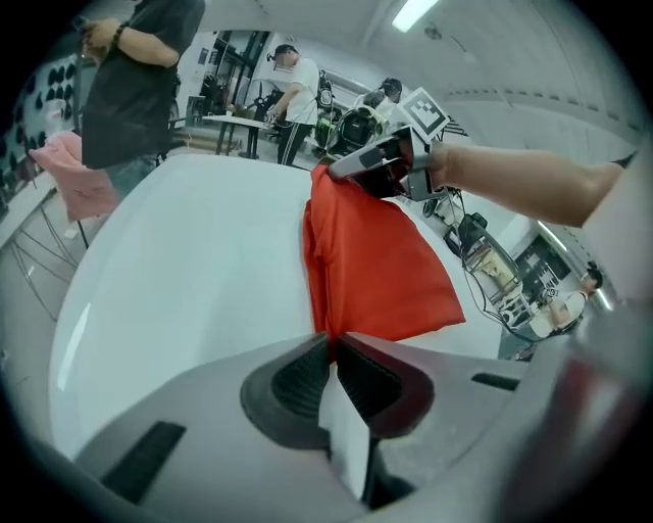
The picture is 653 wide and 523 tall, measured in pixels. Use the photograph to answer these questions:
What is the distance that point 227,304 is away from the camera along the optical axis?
0.107 meters

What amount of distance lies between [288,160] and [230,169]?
1593mm

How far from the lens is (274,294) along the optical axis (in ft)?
0.430

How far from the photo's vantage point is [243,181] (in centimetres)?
24.6

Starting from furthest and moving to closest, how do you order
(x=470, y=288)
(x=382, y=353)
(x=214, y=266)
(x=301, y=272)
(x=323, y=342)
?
1. (x=470, y=288)
2. (x=301, y=272)
3. (x=214, y=266)
4. (x=323, y=342)
5. (x=382, y=353)

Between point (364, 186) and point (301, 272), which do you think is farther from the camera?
point (364, 186)

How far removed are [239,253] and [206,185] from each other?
167 millimetres

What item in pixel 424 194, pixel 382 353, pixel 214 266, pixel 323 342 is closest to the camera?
pixel 382 353

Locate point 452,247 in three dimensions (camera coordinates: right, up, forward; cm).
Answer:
(207.8, 17.2, 219.8)

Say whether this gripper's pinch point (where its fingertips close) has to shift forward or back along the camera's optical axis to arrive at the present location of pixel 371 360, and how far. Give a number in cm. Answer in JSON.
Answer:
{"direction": "back", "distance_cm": 3.5}

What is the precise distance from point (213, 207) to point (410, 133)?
0.276 metres

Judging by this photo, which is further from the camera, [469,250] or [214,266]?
[469,250]

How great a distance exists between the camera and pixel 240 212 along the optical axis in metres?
0.186

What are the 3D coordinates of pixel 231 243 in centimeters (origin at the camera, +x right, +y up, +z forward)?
(-10.5, 1.5, 14.8)

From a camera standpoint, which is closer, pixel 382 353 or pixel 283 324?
pixel 382 353

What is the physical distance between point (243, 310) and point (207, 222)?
0.121 m

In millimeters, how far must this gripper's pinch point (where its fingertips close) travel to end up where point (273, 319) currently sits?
53

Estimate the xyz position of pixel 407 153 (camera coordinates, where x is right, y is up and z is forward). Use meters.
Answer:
(0.107, 0.143, 0.174)

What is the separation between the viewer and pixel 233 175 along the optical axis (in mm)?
248

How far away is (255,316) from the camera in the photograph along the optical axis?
0.365ft

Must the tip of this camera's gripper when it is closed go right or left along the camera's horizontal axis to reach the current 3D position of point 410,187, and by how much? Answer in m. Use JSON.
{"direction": "right", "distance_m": 0.113}

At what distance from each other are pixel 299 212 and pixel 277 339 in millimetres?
189

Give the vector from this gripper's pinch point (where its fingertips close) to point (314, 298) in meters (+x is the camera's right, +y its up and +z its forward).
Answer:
(-0.022, 0.014, 0.036)

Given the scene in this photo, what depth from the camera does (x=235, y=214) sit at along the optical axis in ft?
0.593

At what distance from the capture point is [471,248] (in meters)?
2.240

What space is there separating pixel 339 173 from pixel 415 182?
0.372 feet

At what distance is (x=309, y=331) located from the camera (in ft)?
0.423
